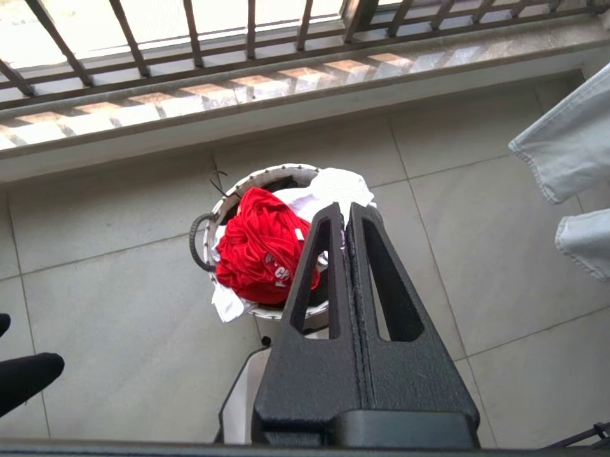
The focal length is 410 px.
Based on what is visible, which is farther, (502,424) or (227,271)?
(502,424)

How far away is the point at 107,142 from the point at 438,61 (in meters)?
0.969

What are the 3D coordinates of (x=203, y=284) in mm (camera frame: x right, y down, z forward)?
(-314, 172, 1272)

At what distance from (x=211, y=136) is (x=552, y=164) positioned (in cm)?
90.1

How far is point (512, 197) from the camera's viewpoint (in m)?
1.482

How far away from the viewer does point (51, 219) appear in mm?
1235

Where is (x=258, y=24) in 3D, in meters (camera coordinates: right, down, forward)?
(-0.108, -0.477, 0.966)

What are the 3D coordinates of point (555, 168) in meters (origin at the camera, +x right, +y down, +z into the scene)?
(0.546, -0.131, 0.892)

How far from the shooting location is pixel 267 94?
1.121 meters

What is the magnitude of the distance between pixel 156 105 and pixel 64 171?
407 millimetres

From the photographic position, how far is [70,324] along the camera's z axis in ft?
3.912

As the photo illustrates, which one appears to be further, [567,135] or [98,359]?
[98,359]

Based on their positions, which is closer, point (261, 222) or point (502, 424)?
point (261, 222)

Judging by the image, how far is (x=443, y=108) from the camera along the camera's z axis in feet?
4.976

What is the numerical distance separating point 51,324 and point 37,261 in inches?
7.58

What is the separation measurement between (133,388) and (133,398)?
2.7 centimetres

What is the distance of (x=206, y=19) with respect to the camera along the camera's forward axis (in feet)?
2.965

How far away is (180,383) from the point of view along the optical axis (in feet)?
3.973

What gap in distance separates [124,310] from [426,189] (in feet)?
3.464

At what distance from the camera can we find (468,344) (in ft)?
4.426

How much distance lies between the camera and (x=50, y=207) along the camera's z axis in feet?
4.068
